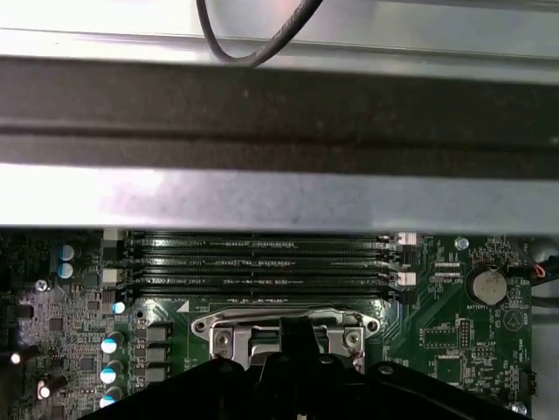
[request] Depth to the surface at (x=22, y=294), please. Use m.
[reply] 0.182
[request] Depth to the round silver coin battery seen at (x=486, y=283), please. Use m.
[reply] 0.195
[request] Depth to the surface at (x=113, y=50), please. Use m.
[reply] 0.219
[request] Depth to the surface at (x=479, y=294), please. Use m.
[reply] 0.194
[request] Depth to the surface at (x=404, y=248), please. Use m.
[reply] 0.181
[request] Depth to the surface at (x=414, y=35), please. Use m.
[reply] 0.239
